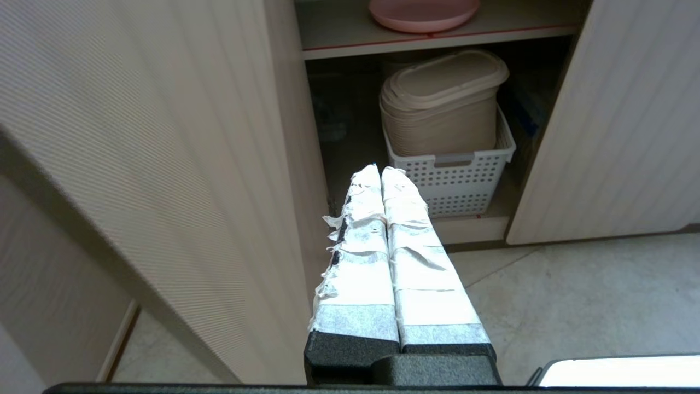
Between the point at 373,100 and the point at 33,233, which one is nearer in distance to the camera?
the point at 33,233

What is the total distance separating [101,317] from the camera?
71.2 centimetres

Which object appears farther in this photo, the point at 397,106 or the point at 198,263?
the point at 397,106

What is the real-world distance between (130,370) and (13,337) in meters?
0.249

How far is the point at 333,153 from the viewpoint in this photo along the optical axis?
1.051 m

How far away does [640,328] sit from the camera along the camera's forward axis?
71.6 cm

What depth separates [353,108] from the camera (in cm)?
116.8

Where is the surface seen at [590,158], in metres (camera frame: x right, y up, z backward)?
(0.442, 0.080, -0.650)

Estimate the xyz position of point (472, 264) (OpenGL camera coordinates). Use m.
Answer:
(0.292, -0.151, -0.853)

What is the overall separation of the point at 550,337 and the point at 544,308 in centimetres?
6.3

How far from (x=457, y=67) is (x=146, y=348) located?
87.5 cm

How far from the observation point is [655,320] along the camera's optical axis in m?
0.722

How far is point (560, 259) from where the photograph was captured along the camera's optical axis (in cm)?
83.9

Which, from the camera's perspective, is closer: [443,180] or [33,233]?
[33,233]

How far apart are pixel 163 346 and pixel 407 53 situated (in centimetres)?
82.4

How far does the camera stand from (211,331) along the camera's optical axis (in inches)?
8.65

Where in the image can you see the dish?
(424, 12)

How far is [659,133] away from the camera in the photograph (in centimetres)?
61.3
